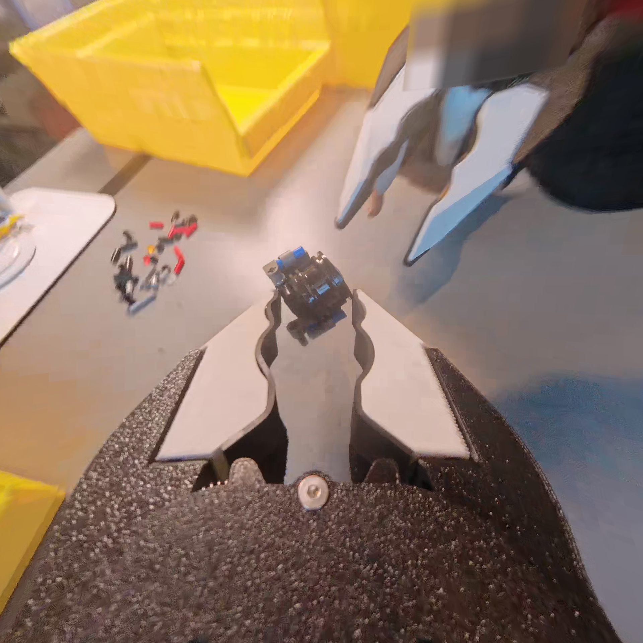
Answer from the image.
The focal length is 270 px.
Let me know the depth of the spot at (325, 34).
0.327 m
Let me know the depth of the spot at (65, 332).
0.232 m
Let me know the depth of the spot at (394, 320).
0.109 m
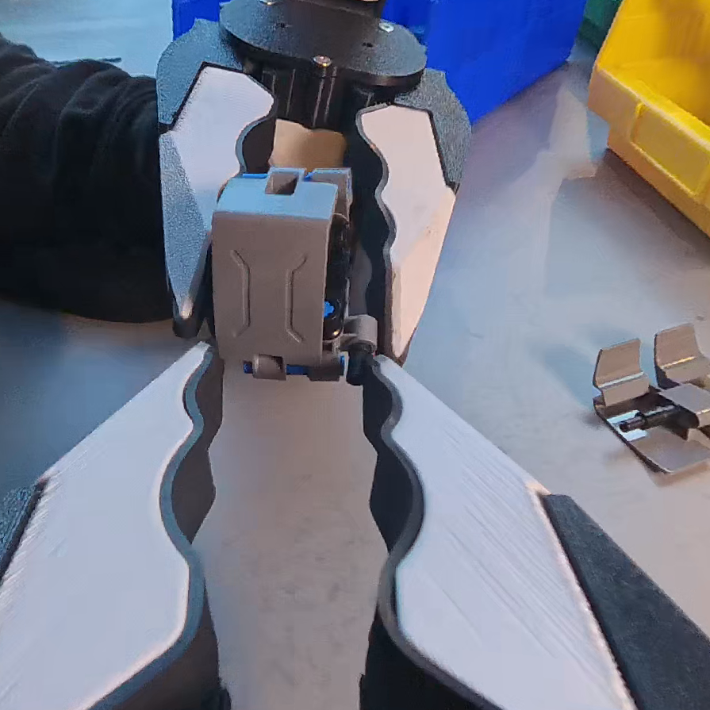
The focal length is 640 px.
Let me know the depth of the spot at (401, 124).
0.210 m
Let me know the depth of the spot at (347, 583).
0.208 m
Let me know the depth of the spot at (339, 372).
0.149 m
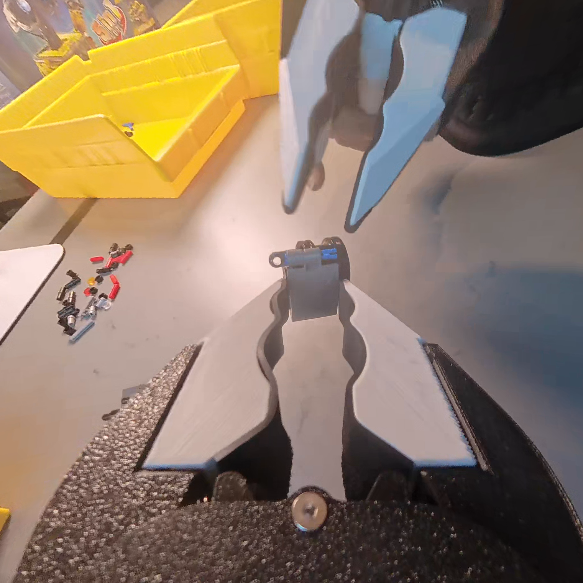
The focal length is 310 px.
Let me know the depth of the spot at (489, 209).
0.224 m
Let me know the depth of the spot at (395, 169).
0.132 m
Let me know the depth of the spot at (27, 48).
0.505 m
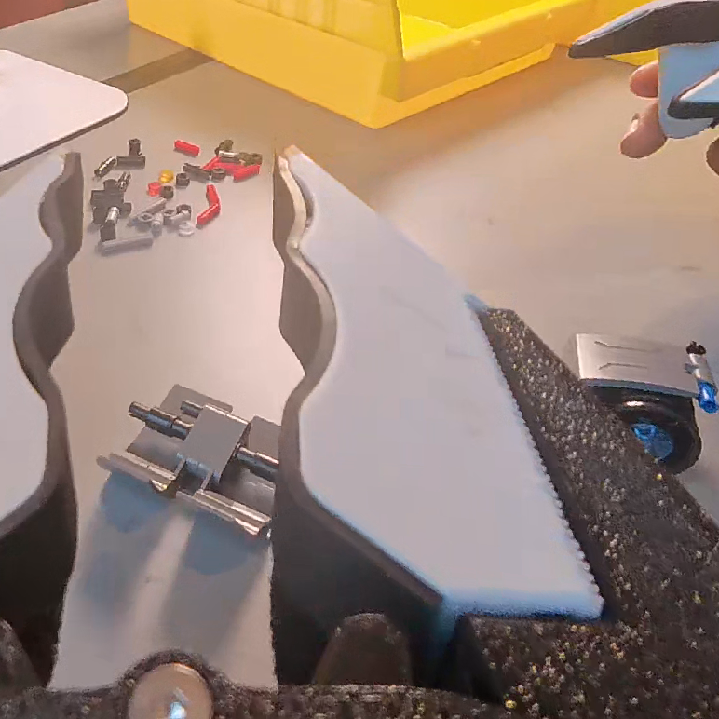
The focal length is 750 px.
Let me know the depth of the spot at (463, 480).
0.080 m
Let me know the depth of the spot at (217, 512).
0.226 m
Let me know the depth of the spot at (357, 79).
0.427 m
